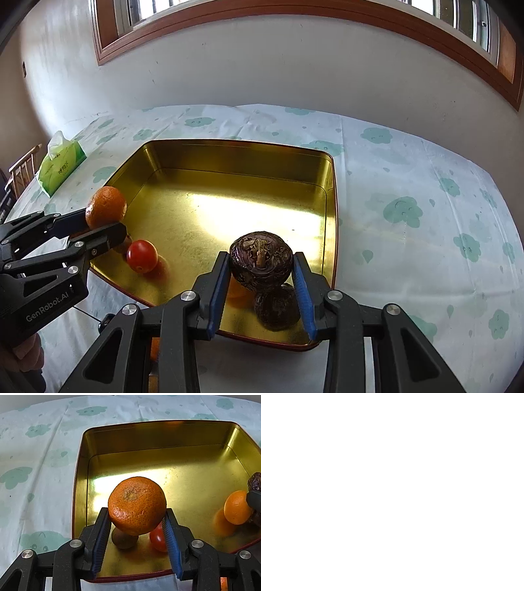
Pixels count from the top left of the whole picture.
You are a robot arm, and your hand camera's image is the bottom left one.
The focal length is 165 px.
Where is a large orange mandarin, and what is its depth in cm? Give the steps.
Location: (137, 504)
Edges: (119, 529), (154, 482)
Apparent span = √((154 − 119)² + (529 − 482)²) = 59 px
Real span ≈ 4.0 cm
Depth = focal length × real span ÷ apparent span = 165 × 4.0 ÷ 59 = 11.2 cm
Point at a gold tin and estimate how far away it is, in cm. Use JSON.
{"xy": [161, 437], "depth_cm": 23.5}
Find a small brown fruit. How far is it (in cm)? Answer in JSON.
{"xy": [124, 541], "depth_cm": 14.2}
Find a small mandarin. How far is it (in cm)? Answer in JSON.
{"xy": [236, 507], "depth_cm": 15.0}
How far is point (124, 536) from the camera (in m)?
0.14
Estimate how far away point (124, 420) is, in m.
0.31
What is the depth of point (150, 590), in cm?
12.3
